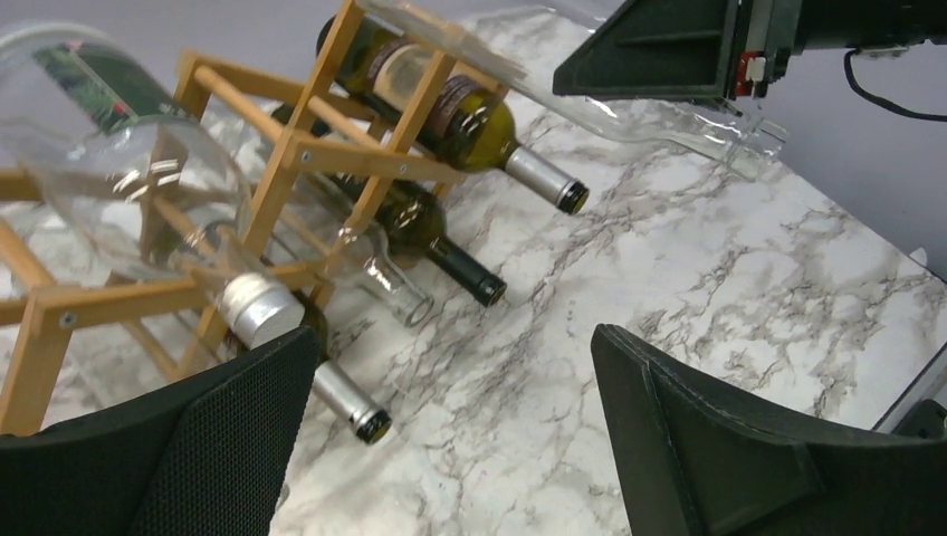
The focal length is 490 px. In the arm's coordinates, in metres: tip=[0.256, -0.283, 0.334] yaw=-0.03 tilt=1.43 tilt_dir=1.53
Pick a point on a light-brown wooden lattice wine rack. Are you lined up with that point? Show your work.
Light-brown wooden lattice wine rack: pixel (57, 309)
Where the gripper would land if it went straight down: (445, 490)
Offset right in the image ≈ -0.195 m
Offset up in the image ≈ 0.048 m
Image right, in the arm's axes = (cos(yaw), sin(yaw)) = (cos(-0.03), sin(-0.03)) = (1.000, -0.030)
Image up, in the arm's axes = (-sin(yaw), cos(yaw)) = (0.030, 1.000)
Move = offset right × image right + offset up × image up = -0.195 × (1.000, -0.030) + 0.048 × (0.030, 1.000) = (-0.194, 0.054) m
Target = tip + move = (0.256, -0.283) + (-0.194, 0.054) = (0.062, -0.229) m
Distance to move = √((-0.194)² + 0.054²) = 0.201 m
Lined up (within 0.02 m)? 0.201 ≥ 0.02, so no
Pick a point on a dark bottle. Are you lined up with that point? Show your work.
Dark bottle: pixel (468, 131)
Where the gripper would land if it went straight down: (445, 490)
Offset right in the image ≈ 0.011 m
Offset up in the image ≈ 0.250 m
Image right, in the arm's axes = (cos(yaw), sin(yaw)) = (cos(-0.03), sin(-0.03)) = (1.000, -0.030)
Image up, in the arm's axes = (-sin(yaw), cos(yaw)) = (0.030, 1.000)
Move = offset right × image right + offset up × image up = 0.011 × (1.000, -0.030) + 0.250 × (0.030, 1.000) = (0.018, 0.250) m
Target = tip + move = (0.256, -0.283) + (0.018, 0.250) = (0.274, -0.033) m
Distance to move = √(0.018² + 0.250²) = 0.251 m
Lined up (within 0.02 m)? 0.251 ≥ 0.02, so no
